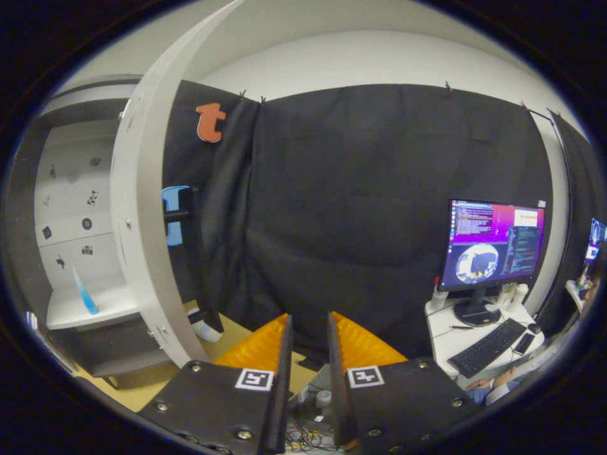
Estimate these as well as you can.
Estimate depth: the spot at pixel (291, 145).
The spot at pixel (291, 145) sits about 111.8 cm away.
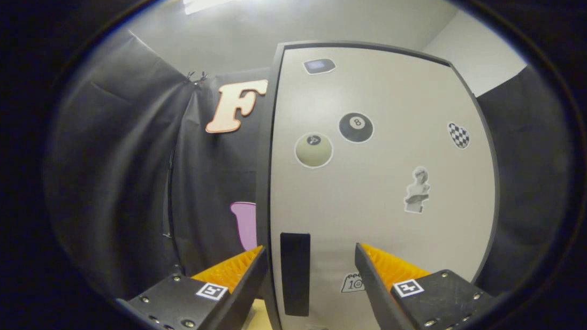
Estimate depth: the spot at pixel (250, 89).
The spot at pixel (250, 89) sits about 66.2 cm away.
